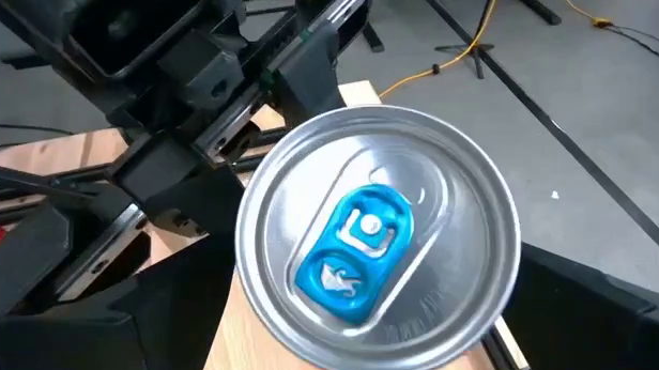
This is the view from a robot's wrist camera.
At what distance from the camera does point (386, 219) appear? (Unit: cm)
around 6.3 cm
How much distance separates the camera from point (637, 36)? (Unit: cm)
around 233.6 cm
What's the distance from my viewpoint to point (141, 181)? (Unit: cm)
around 11.1 cm
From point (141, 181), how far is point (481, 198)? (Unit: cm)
around 10.0 cm
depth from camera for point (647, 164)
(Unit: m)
around 1.663 m
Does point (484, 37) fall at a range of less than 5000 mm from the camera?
yes
